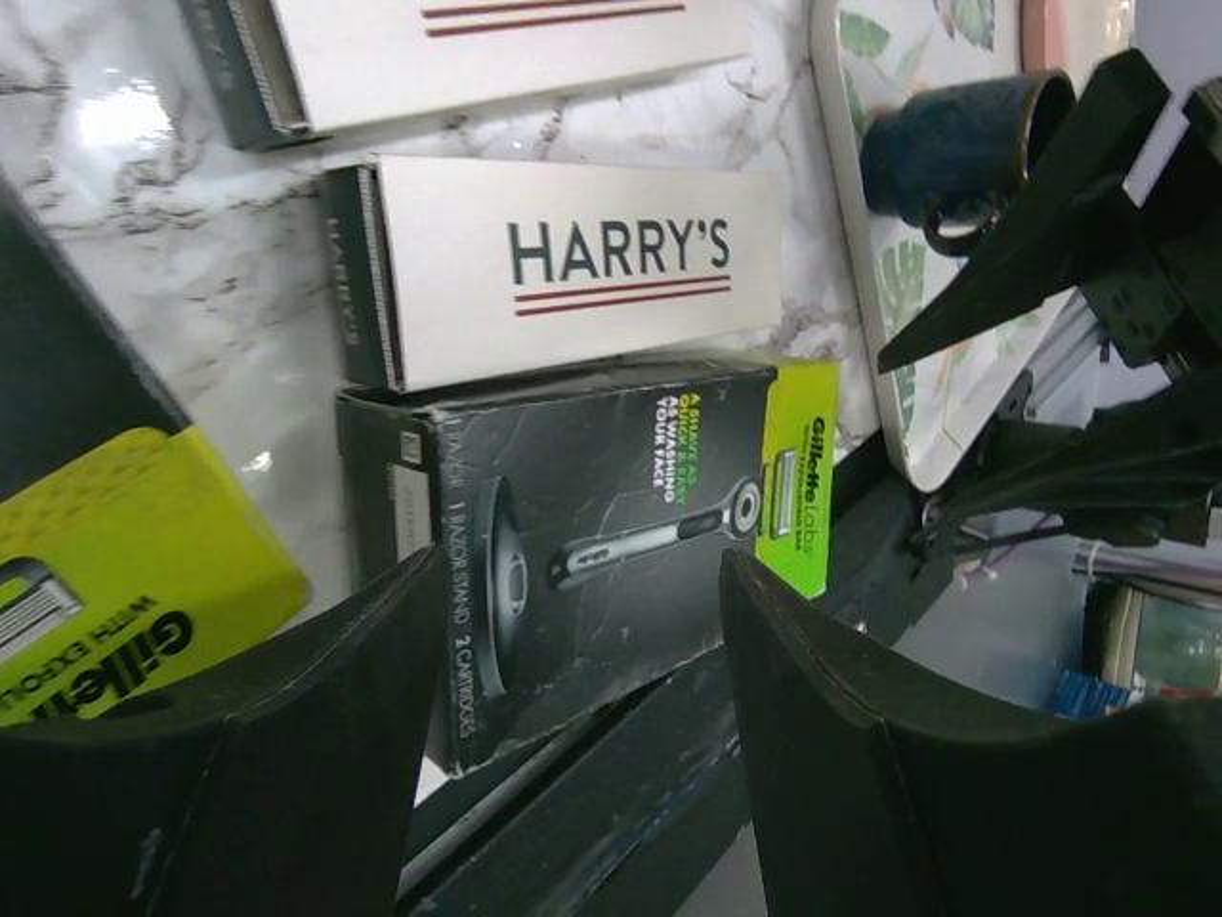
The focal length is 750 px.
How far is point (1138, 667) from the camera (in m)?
0.864
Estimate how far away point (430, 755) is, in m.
0.196
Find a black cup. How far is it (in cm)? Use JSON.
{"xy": [948, 161], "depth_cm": 33.2}
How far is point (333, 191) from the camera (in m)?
0.181
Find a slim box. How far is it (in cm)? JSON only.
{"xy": [482, 268], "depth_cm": 19.4}
